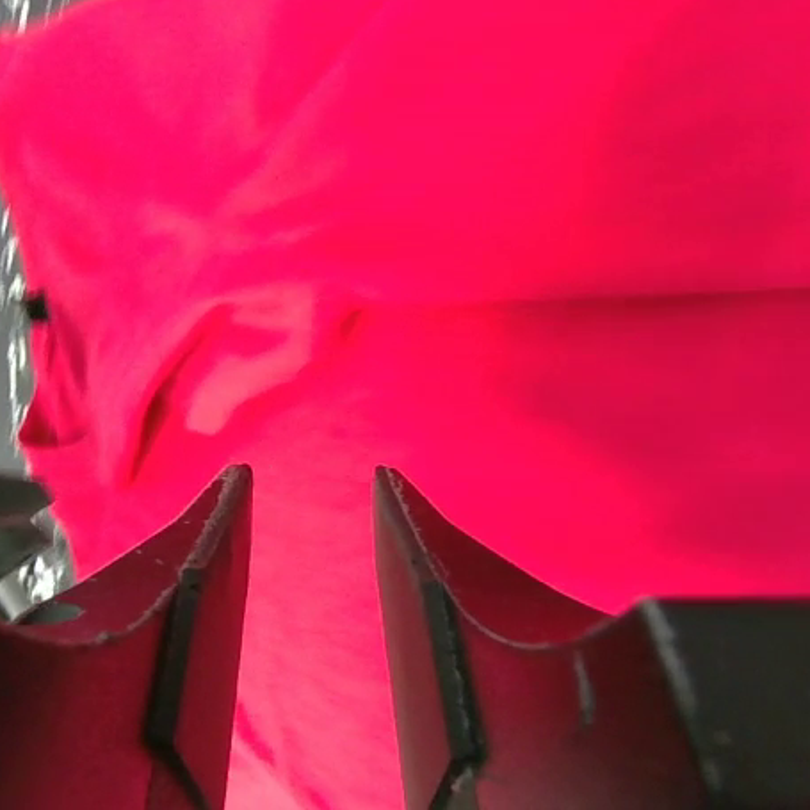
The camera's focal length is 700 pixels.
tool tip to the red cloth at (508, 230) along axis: 4cm
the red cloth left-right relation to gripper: right
